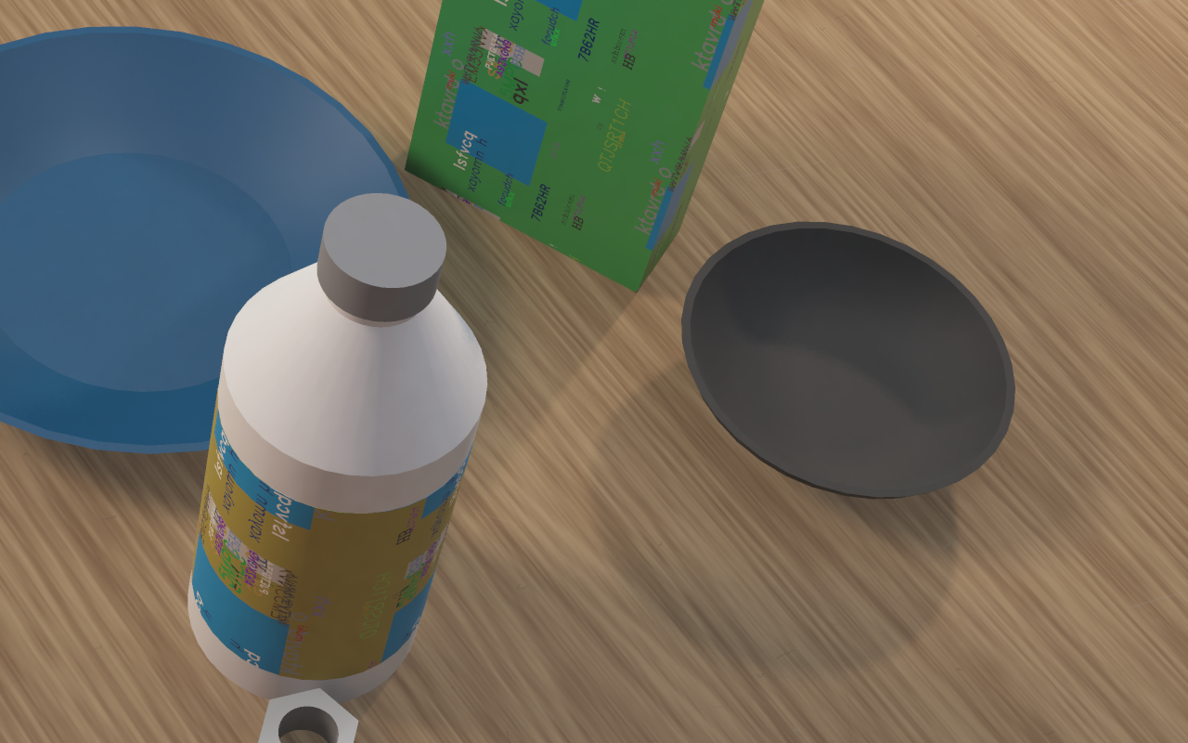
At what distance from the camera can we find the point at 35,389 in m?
0.706

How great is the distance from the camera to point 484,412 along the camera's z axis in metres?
0.749

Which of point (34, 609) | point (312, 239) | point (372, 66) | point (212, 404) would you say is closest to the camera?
point (34, 609)

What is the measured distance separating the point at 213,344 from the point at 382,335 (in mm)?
181

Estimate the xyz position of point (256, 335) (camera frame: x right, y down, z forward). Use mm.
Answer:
(-85, -9, 587)

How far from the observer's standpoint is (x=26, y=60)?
770 millimetres

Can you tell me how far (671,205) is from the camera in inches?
30.14

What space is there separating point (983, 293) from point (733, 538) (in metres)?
0.152

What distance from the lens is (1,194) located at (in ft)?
2.478

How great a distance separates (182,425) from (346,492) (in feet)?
0.427

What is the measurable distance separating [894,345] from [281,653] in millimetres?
256

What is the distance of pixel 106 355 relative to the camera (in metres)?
0.726

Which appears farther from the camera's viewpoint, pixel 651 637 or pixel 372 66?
pixel 372 66

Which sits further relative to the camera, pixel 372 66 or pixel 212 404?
pixel 372 66

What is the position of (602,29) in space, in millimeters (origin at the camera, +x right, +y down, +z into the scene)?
(3, -106, 721)

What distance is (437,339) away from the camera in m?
0.582

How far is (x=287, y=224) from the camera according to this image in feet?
2.535
